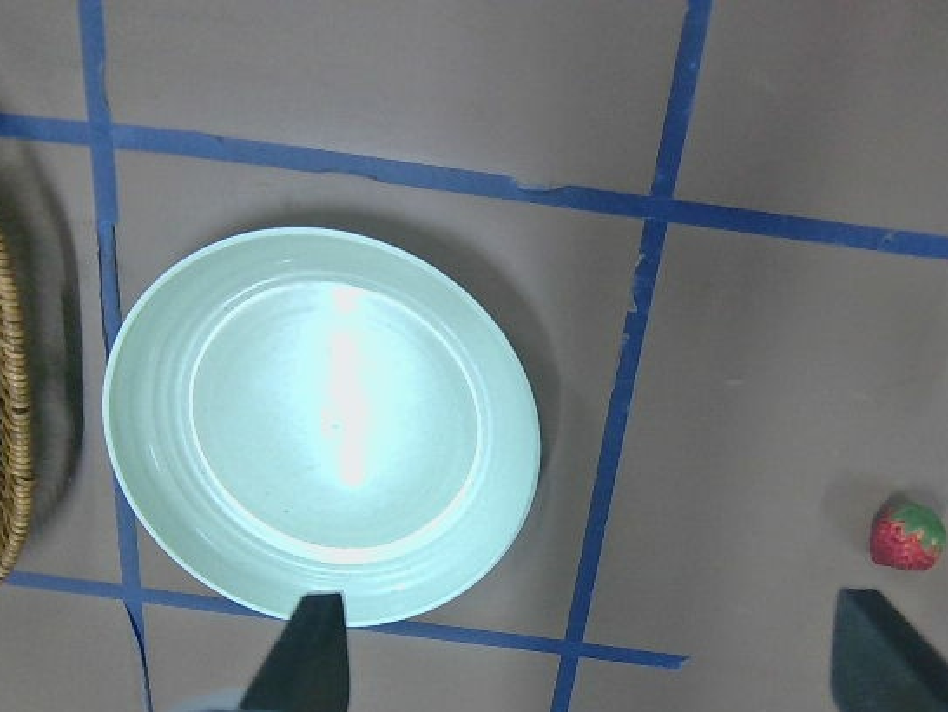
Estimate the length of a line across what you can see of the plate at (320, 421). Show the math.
Actual span ≈ 19.5 cm
Edges: (102, 403), (539, 446)
Span in the image = √((539 − 102)² + (446 − 403)²) = 439 px
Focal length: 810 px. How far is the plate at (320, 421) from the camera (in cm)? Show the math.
Distance from the camera = focal length × actual span / span in the image = 810 × 19.5 / 439 = 36.0 cm
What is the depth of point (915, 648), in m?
0.120
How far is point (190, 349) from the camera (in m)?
0.365
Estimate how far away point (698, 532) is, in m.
0.408
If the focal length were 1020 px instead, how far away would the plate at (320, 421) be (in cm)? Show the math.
Distance from the camera = focal length × actual span / span in the image = 1020 × 19.5 / 439 = 45.3 cm
